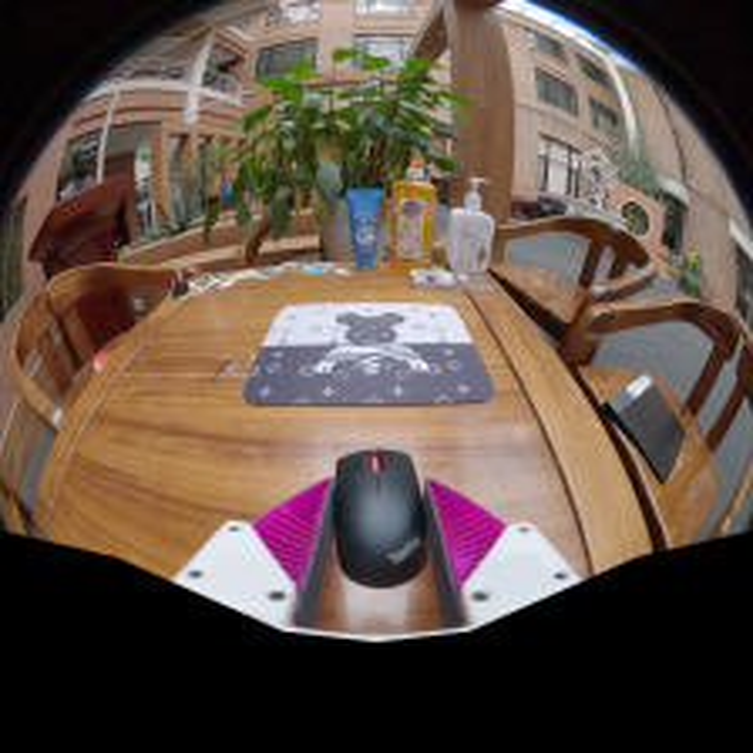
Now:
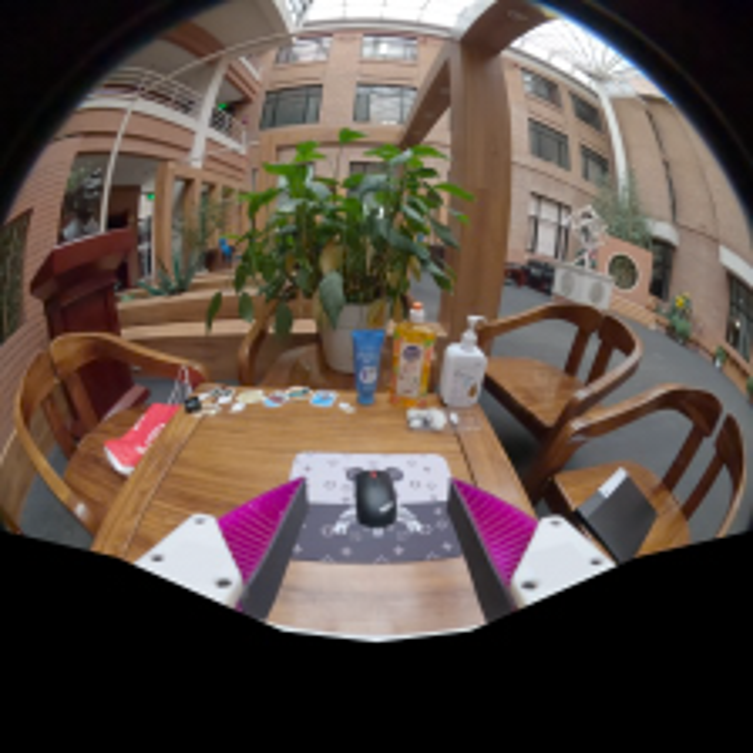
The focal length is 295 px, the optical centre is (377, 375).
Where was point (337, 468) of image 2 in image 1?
[327, 315]
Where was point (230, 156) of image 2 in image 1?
[225, 109]
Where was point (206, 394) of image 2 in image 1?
[196, 281]
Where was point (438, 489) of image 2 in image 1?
[448, 332]
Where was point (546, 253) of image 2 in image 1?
[557, 192]
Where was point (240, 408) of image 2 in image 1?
[229, 284]
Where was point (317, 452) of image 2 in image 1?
[306, 304]
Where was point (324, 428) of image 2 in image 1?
[316, 287]
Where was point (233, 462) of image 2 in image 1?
[213, 323]
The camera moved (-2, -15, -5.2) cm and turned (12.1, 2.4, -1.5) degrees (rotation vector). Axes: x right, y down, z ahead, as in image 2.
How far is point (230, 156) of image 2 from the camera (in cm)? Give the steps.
Same point in image 1: (225, 109)
Lens distortion: too large to triangulate
Depth: about 464.0 cm
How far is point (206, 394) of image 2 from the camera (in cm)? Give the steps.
Same point in image 1: (196, 281)
Lens distortion: too large to triangulate
Depth: about 61.6 cm
